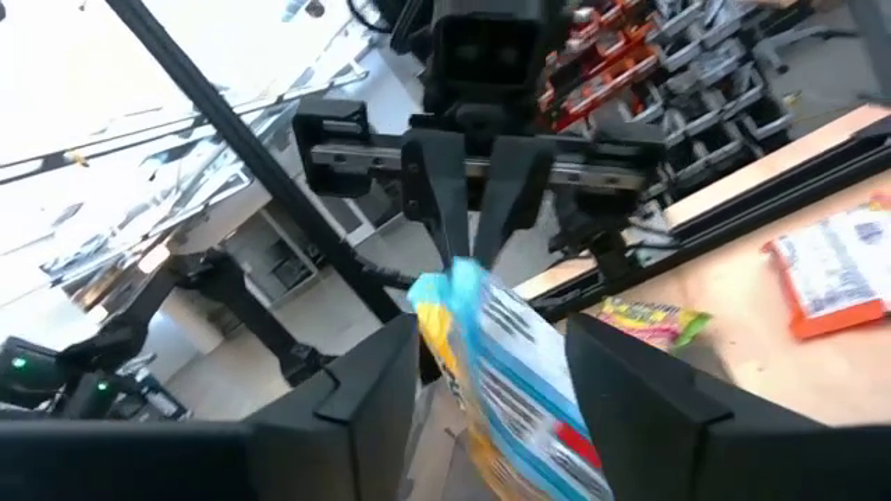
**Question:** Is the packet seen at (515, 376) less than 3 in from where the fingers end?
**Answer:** yes

